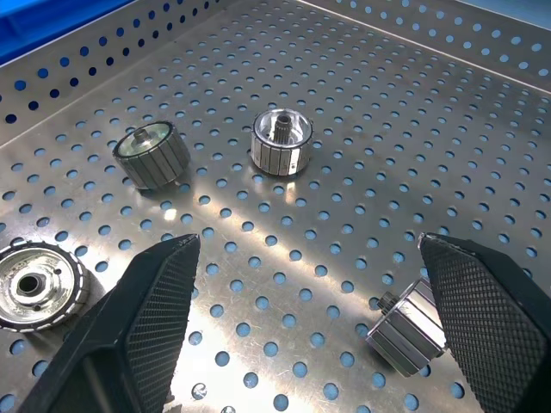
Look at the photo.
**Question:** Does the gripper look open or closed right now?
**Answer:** Open

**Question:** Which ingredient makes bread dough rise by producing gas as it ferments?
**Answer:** Yeast

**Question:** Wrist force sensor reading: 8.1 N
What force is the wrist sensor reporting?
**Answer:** 8.1 N

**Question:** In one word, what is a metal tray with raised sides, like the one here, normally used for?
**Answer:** Holding

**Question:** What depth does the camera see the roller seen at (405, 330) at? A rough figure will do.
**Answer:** It's 14 cm away.

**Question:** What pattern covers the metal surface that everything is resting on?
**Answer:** It is covered in a regular pattern of small round holes.

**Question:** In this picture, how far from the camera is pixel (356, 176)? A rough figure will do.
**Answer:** That's 23 cm.

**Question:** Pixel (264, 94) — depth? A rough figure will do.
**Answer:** Maybe 27 cm.

